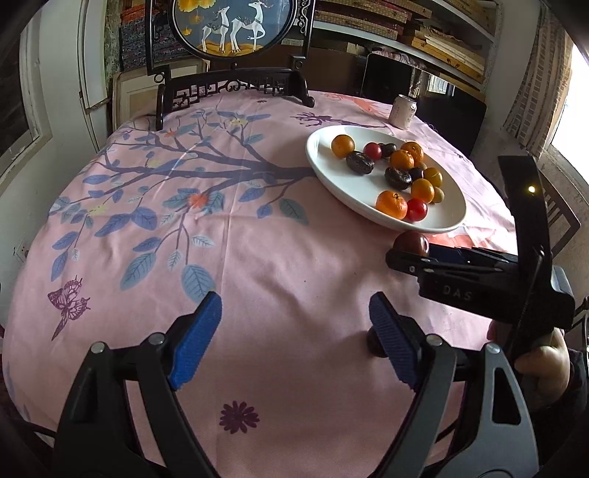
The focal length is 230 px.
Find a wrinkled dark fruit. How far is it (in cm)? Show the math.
Position in the image: (356, 160)
Edges: (347, 154), (371, 171)
Apparent size = sqrt((371 - 347)^2 + (171 - 154)^2) = 29 px
Physical size ≈ 4.1 cm
Distance from the camera = focal length * physical size / apparent size = 230 * 4.1 / 29 = 32.5 cm
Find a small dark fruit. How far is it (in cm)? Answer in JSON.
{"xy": [409, 241], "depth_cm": 20.2}
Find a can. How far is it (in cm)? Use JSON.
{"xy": [404, 110], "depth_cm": 48.6}
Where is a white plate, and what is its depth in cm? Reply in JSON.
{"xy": [364, 195], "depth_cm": 28.0}
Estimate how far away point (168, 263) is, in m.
0.19
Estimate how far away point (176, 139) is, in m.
0.34
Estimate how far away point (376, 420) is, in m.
0.12
